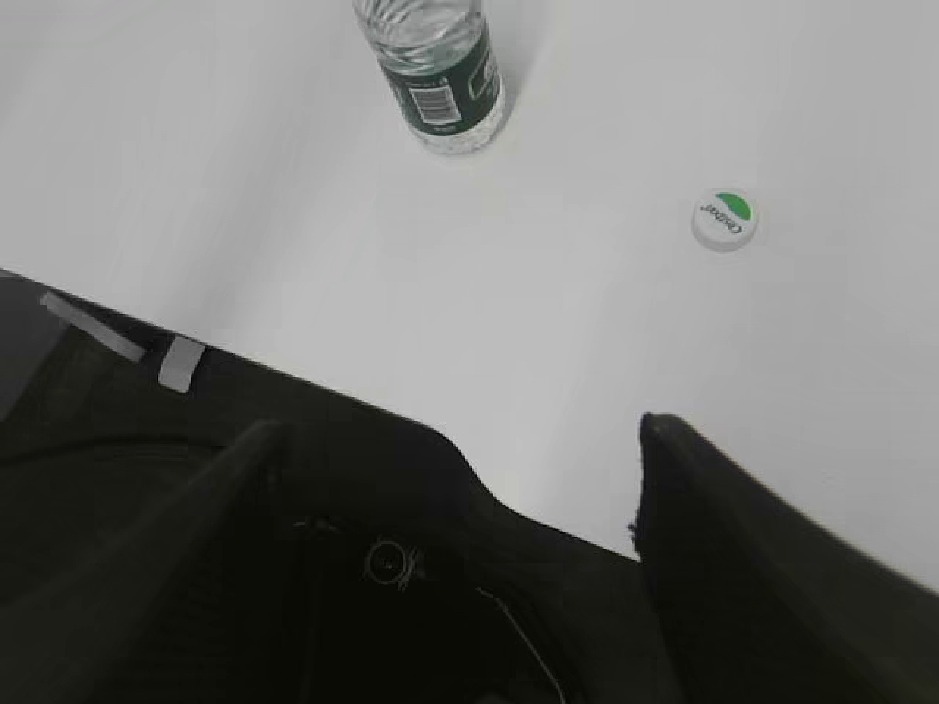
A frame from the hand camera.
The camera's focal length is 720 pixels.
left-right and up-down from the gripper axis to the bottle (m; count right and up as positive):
(-0.010, +0.052)
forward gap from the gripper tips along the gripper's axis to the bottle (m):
0.255
